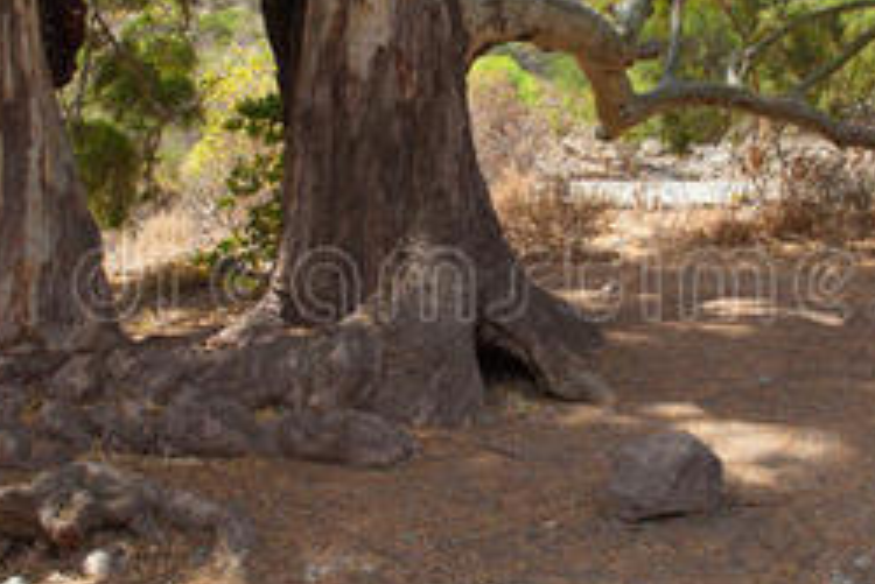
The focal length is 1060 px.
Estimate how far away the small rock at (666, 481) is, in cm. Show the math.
Edge pixels: (607, 480), (726, 480)
Actual size ≈ 32.4 cm
Size in the image = 726 - 607 = 119 px
Distance from the camera = focal length * actual size / size in the image = 1060 * 32.4 / 119 = 288.6 cm
